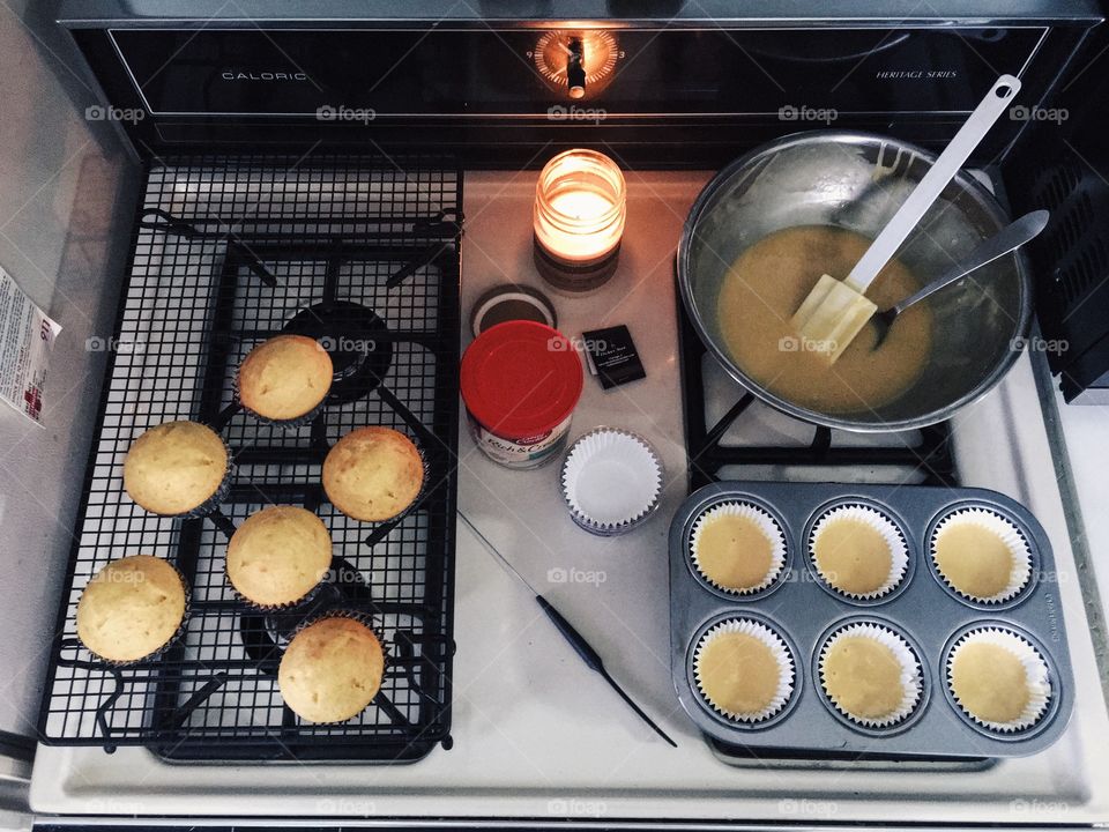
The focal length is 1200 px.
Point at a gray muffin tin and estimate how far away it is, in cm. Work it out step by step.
Position in the image: (894, 610)
Edges: (672, 593), (1067, 655)
Size in the image = √((1067 − 672)² + (655 − 593)²) = 400 px
True size ≈ 26.5 cm
Depth = focal length × true size ÷ size in the image = 1200 × 26.5 ÷ 400 = 79.5 cm
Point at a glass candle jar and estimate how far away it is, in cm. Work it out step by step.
Position in the image: (579, 220)
Edges: (573, 291), (585, 150)
Size in the image = √((585 − 573)² + (291 − 150)²) = 142 px
True size ≈ 10.3 cm
Depth = focal length × true size ÷ size in the image = 1200 × 10.3 ÷ 142 = 87.0 cm
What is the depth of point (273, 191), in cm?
90.3
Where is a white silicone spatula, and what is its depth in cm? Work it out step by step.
Position in the image: (848, 295)
Edges: (806, 348), (1014, 78)
Size in the image = √((1014 − 806)² + (348 − 78)²) = 341 px
True size ≈ 23.6 cm
Depth = focal length × true size ÷ size in the image = 1200 × 23.6 ÷ 341 = 83.0 cm
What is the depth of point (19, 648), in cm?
77.9
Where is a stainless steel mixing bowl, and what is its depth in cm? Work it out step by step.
Position in the image: (865, 207)
Edges: (709, 183), (1021, 342)
Size in the image = √((1021 − 709)² + (342 − 183)²) = 350 px
True size ≈ 24.7 cm
Depth = focal length × true size ÷ size in the image = 1200 × 24.7 ÷ 350 = 84.7 cm
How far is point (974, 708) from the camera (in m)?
0.789
